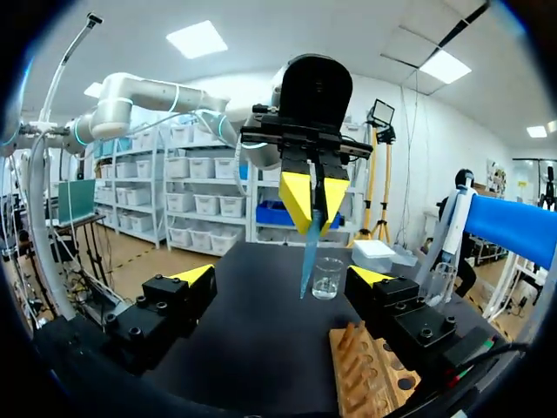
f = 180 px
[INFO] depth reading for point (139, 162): 1.95 m
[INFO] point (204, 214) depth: 1.99 m
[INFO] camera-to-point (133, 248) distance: 1.92 m
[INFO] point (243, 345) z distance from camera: 0.23 m
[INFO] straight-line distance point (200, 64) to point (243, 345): 3.05 m
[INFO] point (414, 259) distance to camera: 0.46 m
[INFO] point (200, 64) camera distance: 1.92 m
